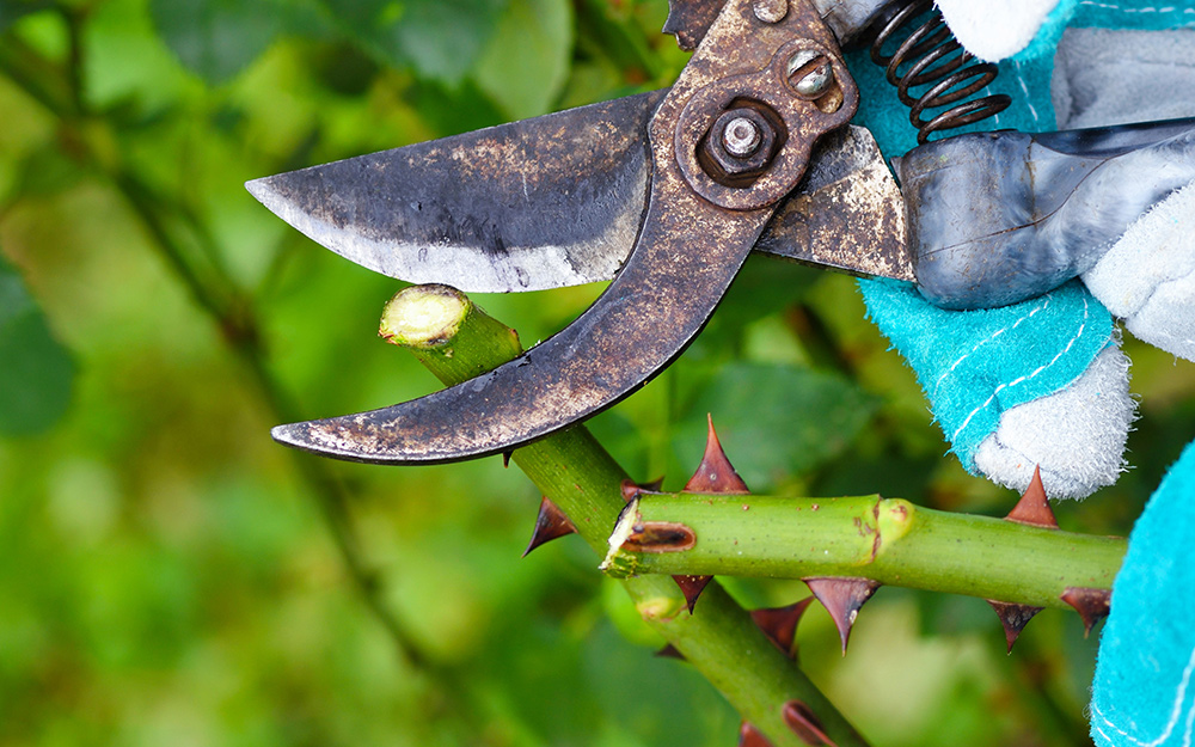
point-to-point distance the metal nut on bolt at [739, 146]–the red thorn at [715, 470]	4.5 cm.
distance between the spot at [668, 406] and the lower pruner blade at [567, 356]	7.7 cm.
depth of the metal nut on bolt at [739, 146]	19.2 cm.
